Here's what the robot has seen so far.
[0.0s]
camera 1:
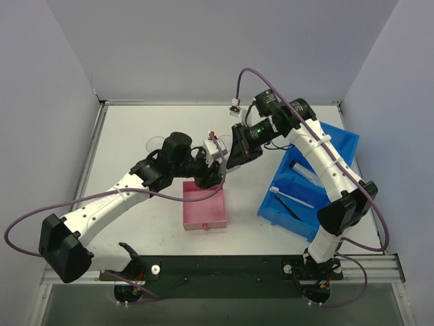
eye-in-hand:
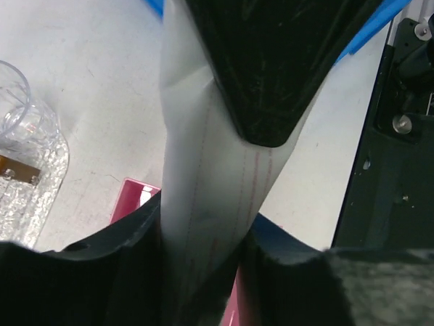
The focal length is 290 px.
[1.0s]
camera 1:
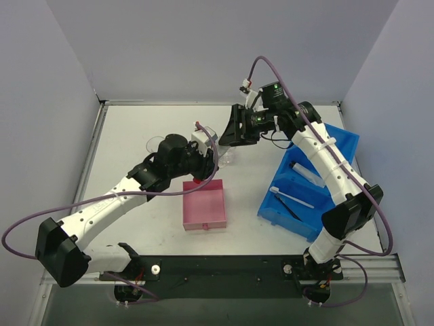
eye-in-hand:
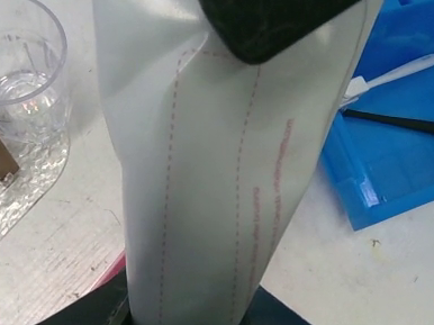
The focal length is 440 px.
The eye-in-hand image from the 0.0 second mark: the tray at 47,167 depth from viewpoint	34 cm
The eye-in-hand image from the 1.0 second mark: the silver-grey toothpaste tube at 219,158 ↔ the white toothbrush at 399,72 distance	39 cm
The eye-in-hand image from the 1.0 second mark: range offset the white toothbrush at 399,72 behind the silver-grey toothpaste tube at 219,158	35 cm
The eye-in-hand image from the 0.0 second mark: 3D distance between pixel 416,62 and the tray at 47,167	50 cm
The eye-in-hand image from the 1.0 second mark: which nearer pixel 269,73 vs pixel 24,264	Pixel 269,73
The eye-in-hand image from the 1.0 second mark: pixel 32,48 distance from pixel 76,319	33 cm
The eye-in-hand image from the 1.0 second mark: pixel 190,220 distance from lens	8 cm
